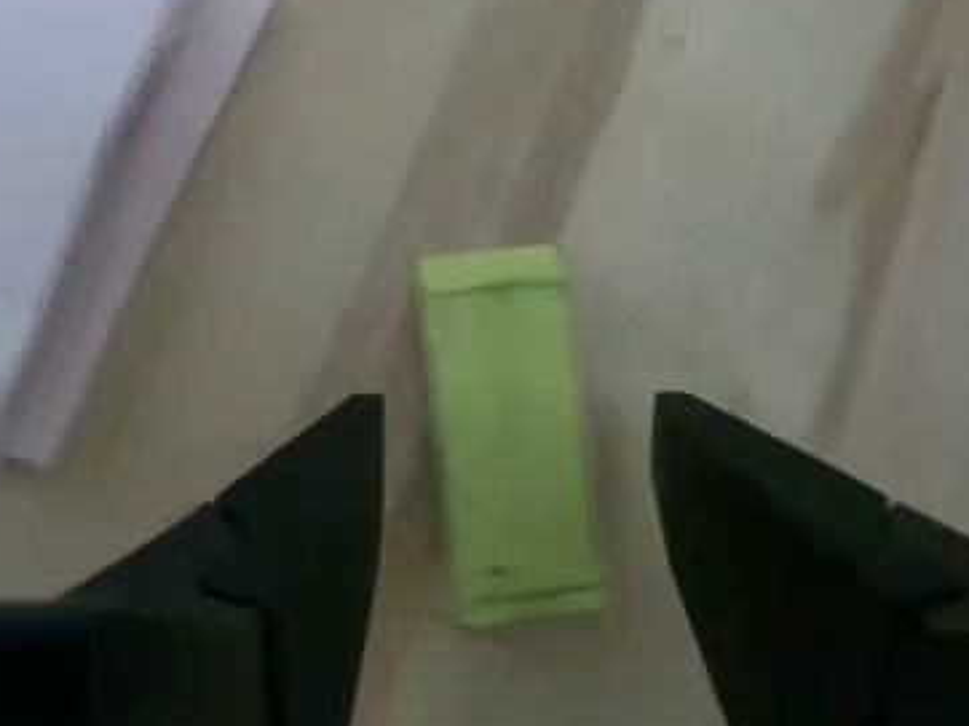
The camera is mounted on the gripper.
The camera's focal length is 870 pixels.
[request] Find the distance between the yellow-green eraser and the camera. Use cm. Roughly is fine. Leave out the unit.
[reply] 12
